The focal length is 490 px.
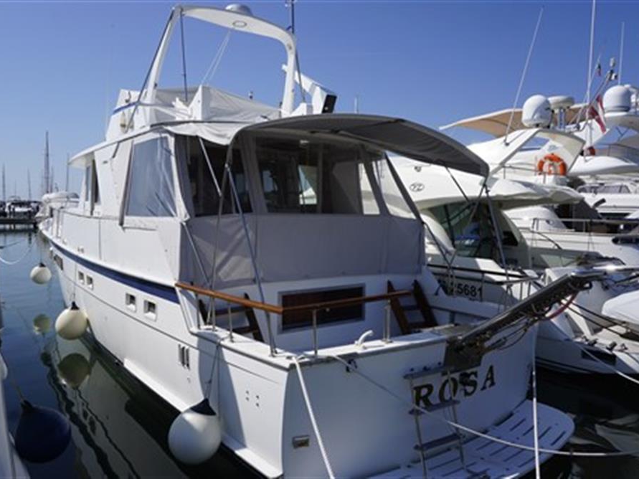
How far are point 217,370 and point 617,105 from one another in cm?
2312

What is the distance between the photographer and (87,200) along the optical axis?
8834 millimetres

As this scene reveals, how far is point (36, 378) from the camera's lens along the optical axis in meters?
7.53

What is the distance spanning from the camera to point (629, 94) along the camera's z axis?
21.6m

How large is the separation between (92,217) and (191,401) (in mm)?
3874

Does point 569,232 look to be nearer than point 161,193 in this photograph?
No

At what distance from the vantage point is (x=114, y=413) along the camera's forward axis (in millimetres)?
6349

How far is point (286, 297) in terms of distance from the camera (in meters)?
5.63

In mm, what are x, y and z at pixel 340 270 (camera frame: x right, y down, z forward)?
(260, 391, 6135)

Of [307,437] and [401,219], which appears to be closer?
[307,437]

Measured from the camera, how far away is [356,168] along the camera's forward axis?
21.8 feet

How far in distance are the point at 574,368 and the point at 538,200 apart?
4292mm

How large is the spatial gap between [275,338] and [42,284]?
1124cm

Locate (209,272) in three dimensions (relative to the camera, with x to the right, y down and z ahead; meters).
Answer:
(-1.16, 0.34, 5.17)

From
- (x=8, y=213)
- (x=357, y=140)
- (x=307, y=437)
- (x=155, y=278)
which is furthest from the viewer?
(x=8, y=213)

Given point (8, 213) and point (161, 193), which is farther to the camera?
point (8, 213)

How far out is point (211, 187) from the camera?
5717mm

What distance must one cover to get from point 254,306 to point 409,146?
2.86 m

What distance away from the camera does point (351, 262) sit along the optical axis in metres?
6.24

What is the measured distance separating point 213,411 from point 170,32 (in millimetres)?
5086

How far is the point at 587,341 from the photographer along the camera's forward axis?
7799 mm

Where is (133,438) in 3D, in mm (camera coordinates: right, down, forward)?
(-2156, 2300, 5675)

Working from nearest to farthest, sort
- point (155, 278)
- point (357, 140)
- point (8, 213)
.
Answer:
point (155, 278) → point (357, 140) → point (8, 213)
